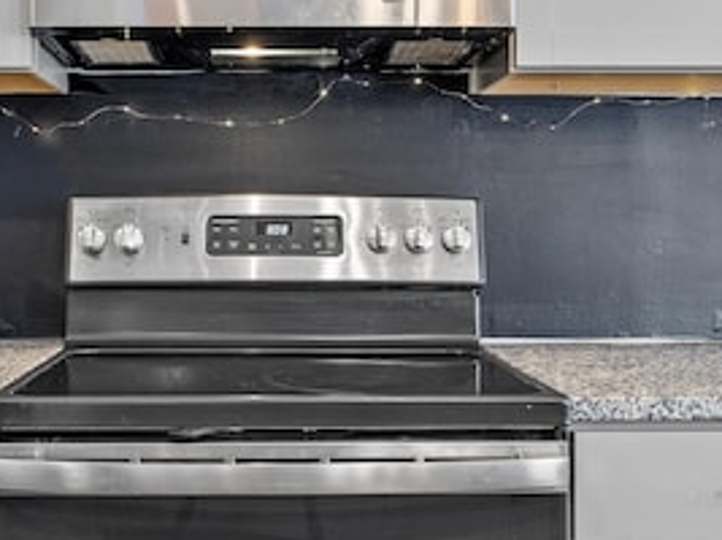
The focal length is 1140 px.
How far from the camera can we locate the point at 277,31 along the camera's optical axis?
68.0 inches

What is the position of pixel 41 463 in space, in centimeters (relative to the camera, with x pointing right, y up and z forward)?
(-40, -24, 142)

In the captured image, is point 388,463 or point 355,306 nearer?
point 388,463

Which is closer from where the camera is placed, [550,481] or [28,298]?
[550,481]

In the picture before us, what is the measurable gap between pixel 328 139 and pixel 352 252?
23 centimetres

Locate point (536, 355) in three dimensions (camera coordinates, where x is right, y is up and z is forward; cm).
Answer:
(29, -14, 194)

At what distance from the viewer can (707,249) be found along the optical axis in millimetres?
2112

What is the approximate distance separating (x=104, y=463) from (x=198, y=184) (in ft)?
2.37

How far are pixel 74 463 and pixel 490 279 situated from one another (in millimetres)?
924

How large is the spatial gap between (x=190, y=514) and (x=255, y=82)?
88 centimetres

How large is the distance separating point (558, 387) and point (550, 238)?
21.9 inches

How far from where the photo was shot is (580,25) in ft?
5.73

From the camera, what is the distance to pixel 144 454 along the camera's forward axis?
144cm

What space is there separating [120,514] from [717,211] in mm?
1230

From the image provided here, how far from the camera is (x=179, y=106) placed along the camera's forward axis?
2.03 meters

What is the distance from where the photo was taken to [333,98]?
6.73 feet

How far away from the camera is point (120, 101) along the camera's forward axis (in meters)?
2.03

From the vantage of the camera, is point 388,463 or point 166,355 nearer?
point 388,463

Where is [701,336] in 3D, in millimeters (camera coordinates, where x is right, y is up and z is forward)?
(609, -117, 2121)

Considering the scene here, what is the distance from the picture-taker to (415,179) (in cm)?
207

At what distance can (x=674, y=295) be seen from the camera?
2112 mm
